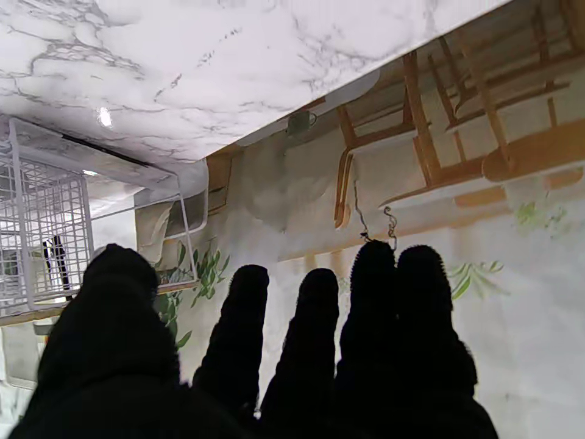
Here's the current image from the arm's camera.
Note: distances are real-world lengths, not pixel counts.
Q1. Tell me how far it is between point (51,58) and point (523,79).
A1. 22.7 inches

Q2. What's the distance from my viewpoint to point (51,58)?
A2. 9.5 inches

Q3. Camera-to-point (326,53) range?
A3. 11.8 inches

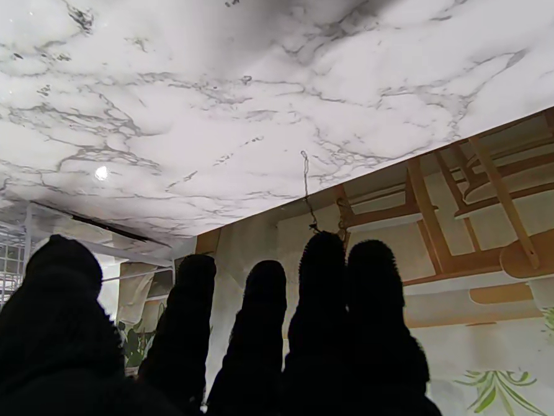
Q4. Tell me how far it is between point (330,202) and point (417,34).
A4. 20.3 inches

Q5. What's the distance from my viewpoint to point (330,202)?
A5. 27.3 inches

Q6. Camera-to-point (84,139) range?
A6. 8.6 inches

